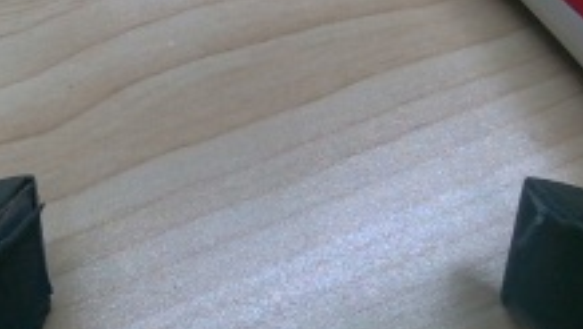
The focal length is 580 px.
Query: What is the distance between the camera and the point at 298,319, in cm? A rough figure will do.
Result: 10cm
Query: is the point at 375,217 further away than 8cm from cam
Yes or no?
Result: Yes
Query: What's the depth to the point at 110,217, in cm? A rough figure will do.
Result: 11cm
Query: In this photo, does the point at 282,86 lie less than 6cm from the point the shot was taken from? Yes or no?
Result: No
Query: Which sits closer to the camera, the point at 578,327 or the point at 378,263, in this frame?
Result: The point at 578,327
